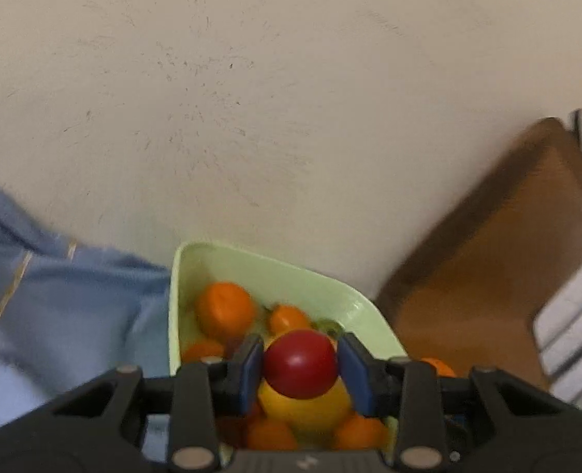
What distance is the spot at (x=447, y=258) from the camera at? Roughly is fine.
I'd say 13 in.

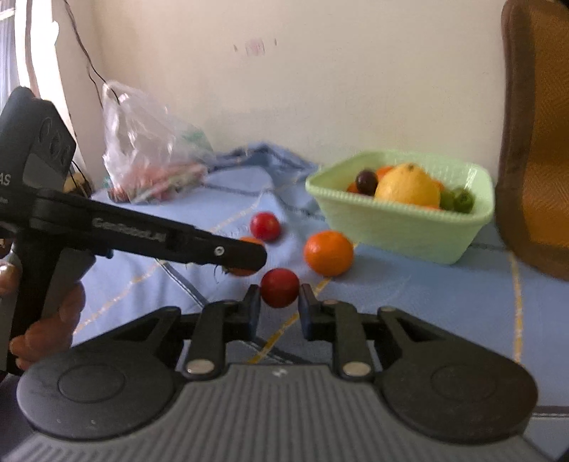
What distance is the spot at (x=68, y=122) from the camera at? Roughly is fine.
I'd say 22 in.

